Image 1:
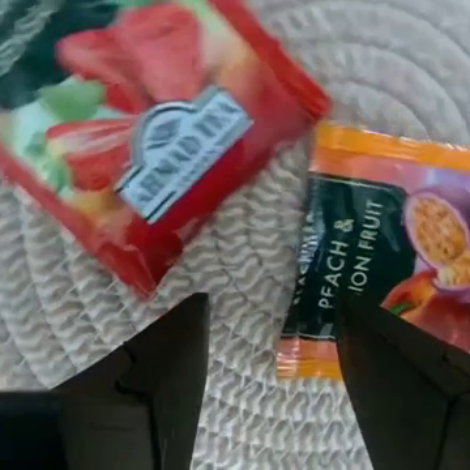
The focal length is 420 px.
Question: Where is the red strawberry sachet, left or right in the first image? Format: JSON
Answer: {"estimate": "left"}

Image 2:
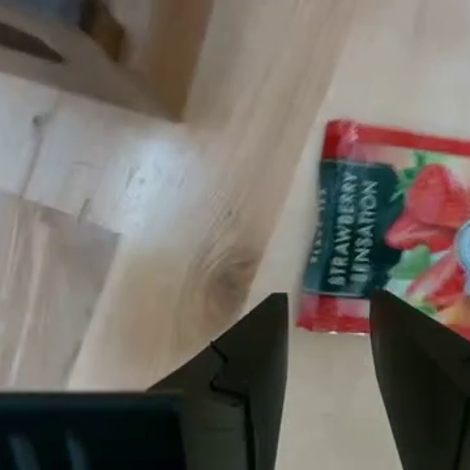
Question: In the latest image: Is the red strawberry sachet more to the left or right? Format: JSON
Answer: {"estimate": "right"}

